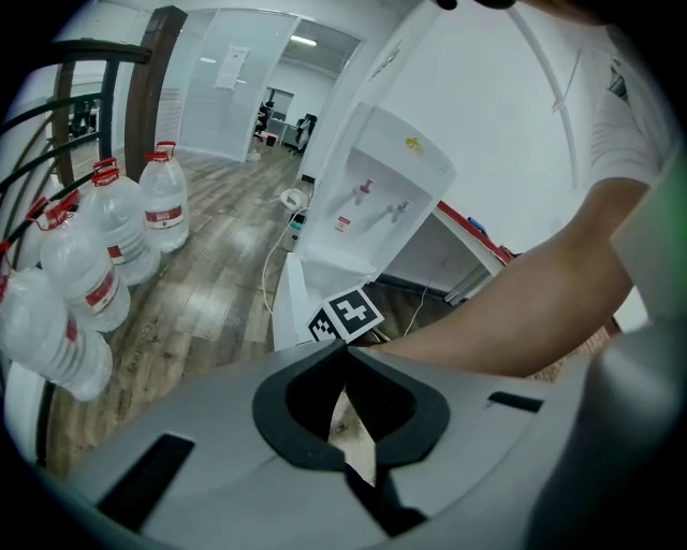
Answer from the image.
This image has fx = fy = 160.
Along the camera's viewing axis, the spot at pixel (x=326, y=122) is 1802 mm out.
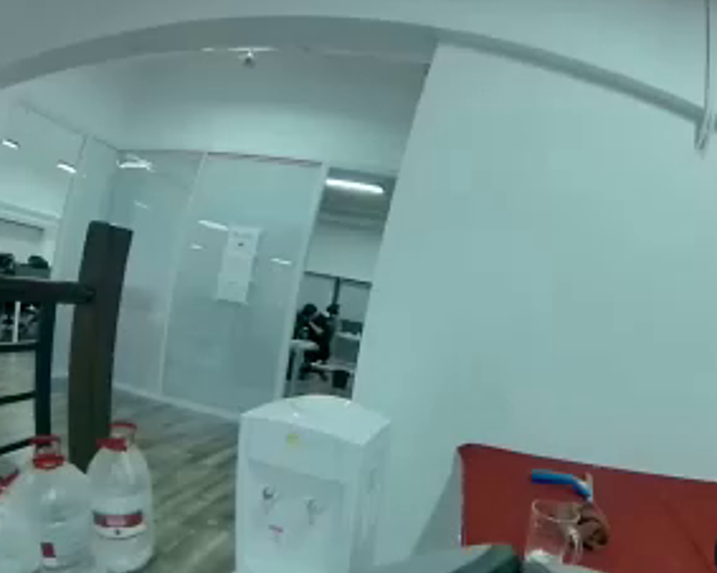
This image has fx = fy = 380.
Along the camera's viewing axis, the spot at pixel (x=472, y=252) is 1226 mm out.
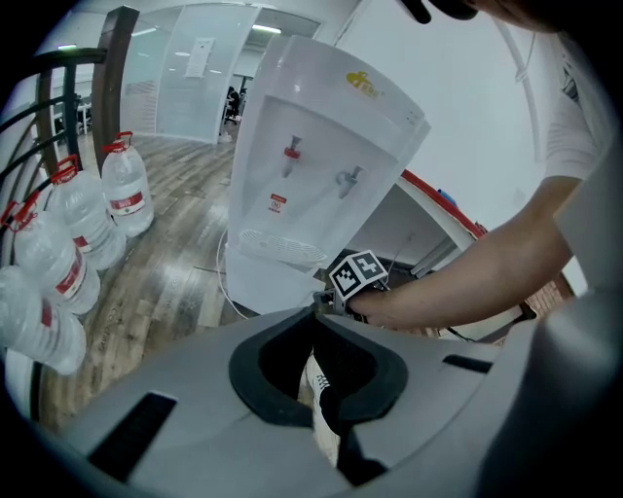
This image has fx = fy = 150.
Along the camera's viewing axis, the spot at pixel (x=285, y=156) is 206 mm out.
